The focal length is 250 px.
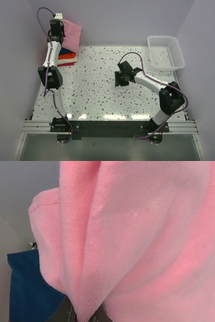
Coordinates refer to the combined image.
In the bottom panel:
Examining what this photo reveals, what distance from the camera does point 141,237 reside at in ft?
0.391

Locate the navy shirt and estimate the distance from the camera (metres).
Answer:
(28,295), 0.313 metres

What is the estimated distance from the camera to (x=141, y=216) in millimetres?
118

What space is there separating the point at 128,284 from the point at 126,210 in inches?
1.80

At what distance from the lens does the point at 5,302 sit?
0.408 m

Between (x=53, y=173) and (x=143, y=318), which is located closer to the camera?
(x=143, y=318)

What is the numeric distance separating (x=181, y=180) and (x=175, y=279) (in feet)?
0.203

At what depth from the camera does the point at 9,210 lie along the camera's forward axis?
1.205ft

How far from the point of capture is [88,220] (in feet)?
0.341

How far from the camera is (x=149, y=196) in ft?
0.392

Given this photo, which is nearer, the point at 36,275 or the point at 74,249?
the point at 74,249

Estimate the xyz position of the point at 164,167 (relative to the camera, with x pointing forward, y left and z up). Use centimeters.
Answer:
(11.9, -2.6, 3.4)

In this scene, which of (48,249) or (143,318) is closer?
(48,249)

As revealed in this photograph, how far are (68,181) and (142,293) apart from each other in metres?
0.080

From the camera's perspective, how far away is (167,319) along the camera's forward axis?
0.541 feet

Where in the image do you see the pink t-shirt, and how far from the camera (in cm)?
(158,249), 14.3 cm

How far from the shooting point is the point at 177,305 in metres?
0.168

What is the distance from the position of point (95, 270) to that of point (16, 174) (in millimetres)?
225

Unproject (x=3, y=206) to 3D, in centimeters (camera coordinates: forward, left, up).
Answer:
(36.0, 15.2, 5.1)
